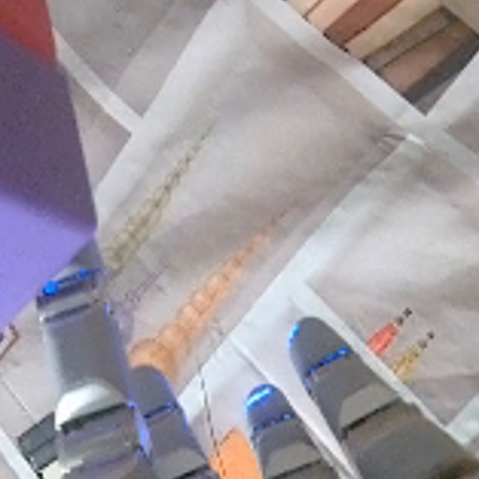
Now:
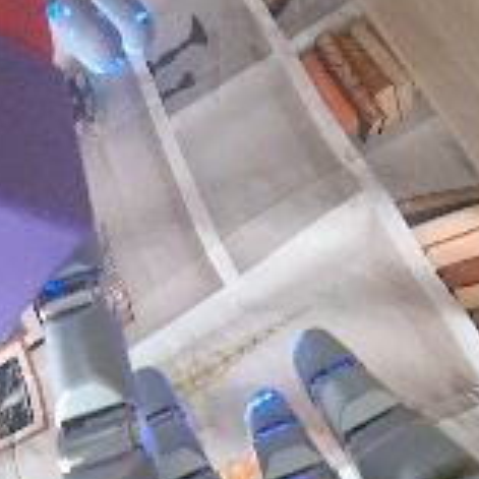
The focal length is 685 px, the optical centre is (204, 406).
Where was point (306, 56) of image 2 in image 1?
out of view
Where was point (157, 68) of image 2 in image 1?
out of view
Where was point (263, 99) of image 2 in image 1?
out of view
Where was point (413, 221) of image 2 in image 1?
out of view
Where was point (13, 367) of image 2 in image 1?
out of view
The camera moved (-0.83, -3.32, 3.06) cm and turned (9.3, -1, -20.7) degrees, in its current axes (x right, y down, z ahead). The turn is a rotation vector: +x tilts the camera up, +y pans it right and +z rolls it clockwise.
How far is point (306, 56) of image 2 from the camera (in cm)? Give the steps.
Same point in image 1: out of view, so can't triangulate
Estimated depth ≈ 70.2 cm
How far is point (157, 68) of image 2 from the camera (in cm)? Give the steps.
Same point in image 1: out of view, so can't triangulate
Estimated depth ≈ 79.5 cm
